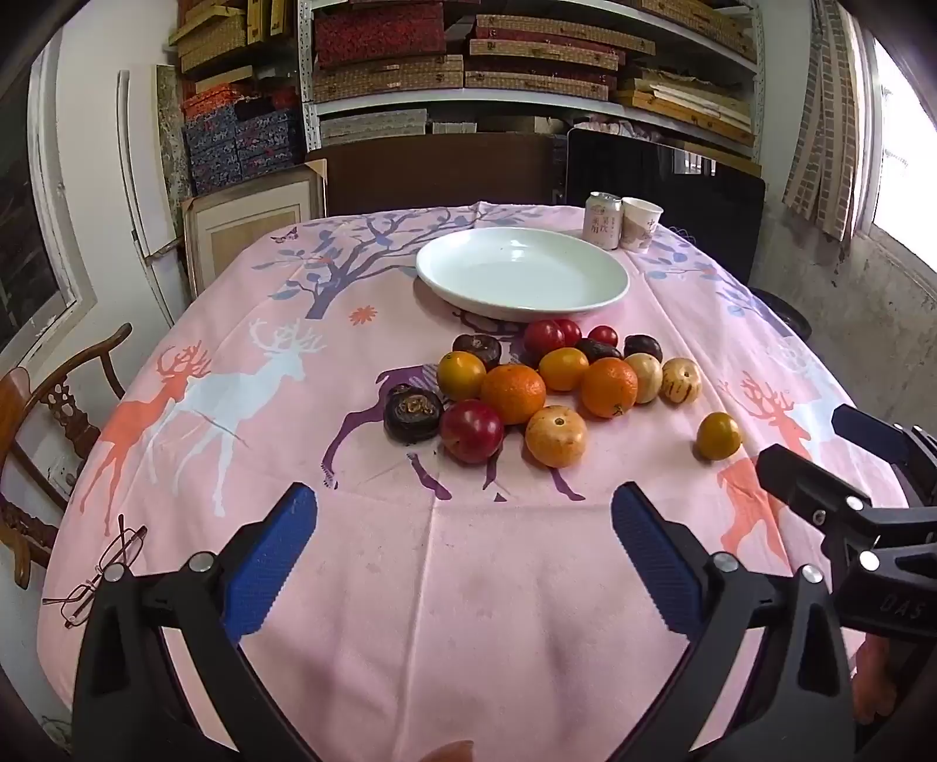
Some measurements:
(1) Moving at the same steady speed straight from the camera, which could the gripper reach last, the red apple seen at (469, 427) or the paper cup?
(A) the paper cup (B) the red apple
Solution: (A) the paper cup
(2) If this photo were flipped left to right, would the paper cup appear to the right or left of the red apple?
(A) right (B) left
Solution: (B) left
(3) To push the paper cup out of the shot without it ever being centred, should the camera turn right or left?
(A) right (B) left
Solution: (B) left
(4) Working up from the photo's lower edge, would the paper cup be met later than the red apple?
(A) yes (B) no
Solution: (A) yes
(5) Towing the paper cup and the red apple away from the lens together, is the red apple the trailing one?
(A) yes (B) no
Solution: (A) yes
